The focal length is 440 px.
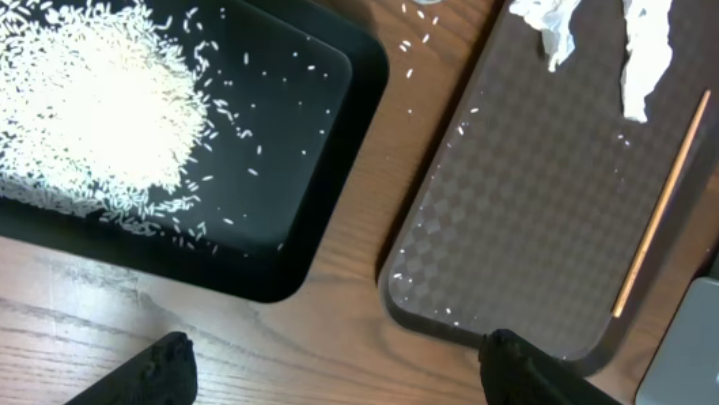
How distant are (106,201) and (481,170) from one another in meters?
0.28

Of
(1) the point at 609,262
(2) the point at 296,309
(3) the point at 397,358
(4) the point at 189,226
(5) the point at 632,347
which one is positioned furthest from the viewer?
(5) the point at 632,347

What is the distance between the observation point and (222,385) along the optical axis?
33.5 cm

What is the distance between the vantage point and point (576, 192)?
16.35 inches

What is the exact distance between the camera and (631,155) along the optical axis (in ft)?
1.41

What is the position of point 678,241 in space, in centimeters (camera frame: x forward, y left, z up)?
(48.8, -34.0, -4.1)

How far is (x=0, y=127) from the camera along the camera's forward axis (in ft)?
0.79

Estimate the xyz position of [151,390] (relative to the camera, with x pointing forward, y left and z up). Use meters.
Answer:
(0.072, 0.035, -0.032)

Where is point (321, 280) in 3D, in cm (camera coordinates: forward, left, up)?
(34.4, 3.0, -6.1)

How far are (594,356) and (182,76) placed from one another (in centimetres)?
47.8

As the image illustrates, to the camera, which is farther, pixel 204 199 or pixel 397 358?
pixel 397 358

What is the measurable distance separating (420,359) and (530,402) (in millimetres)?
340

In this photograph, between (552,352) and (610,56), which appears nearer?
(610,56)

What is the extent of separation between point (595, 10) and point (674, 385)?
403 mm

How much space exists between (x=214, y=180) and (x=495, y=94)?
229 mm

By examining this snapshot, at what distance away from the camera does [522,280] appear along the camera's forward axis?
0.42m

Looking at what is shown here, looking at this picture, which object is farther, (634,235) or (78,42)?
(634,235)

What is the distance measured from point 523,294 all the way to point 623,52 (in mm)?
232

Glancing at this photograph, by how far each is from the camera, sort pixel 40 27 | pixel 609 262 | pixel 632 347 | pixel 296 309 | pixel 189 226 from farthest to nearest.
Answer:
pixel 632 347 > pixel 609 262 > pixel 296 309 > pixel 189 226 > pixel 40 27

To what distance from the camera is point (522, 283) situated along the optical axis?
417 mm

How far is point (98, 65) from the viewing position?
0.829 ft

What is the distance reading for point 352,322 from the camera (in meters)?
0.36

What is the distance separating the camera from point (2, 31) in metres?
0.23
